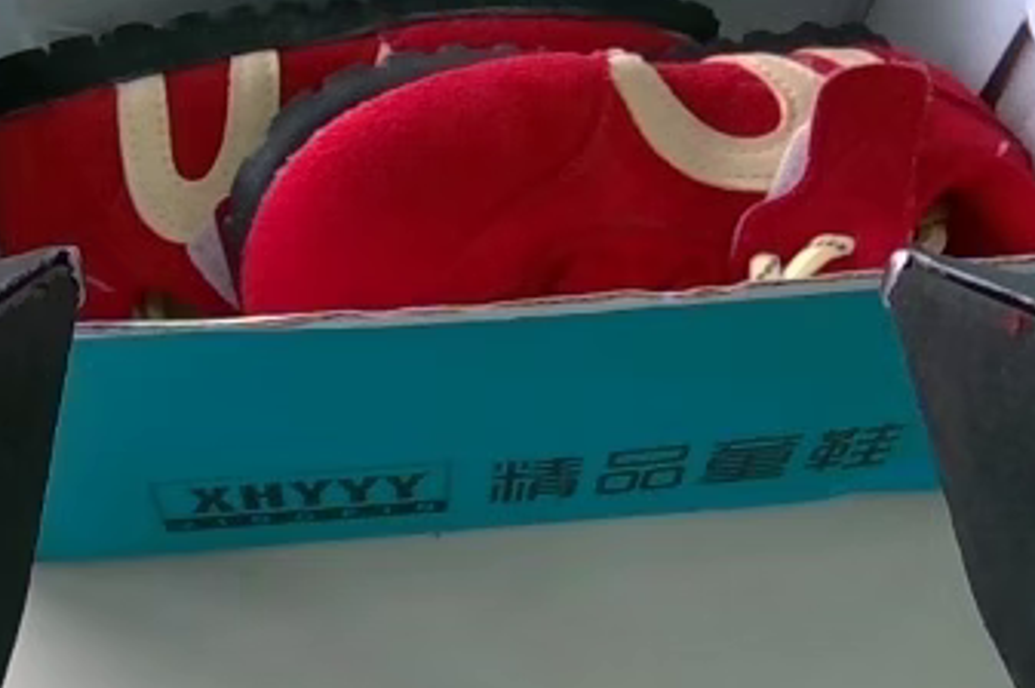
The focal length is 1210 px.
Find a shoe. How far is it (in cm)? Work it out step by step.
Pixel: (443, 182)
Endpoints: (234, 195), (1015, 140)
Apparent size = √((1015 - 234)² + (195 - 140)²) = 783 px
Actual size ≈ 14.3 cm
Depth = focal length · actual size / apparent size = 1210 · 14.3 / 783 = 22.1 cm
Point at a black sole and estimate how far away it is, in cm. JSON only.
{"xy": [75, 62], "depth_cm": 23.6}
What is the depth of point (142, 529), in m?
0.227
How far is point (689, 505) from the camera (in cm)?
23.5
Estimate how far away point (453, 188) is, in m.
0.207
